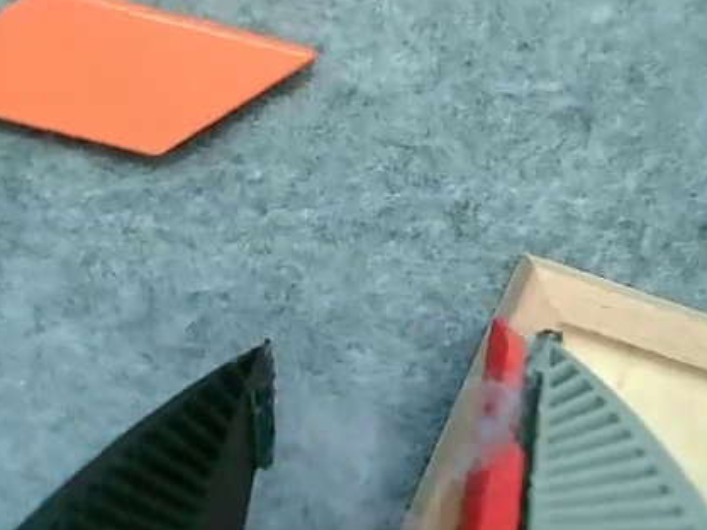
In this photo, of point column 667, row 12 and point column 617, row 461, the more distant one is point column 667, row 12.
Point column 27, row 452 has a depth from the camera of 168 millimeters.
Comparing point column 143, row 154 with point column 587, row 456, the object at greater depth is point column 143, row 154.
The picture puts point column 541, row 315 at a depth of 151 millimeters.
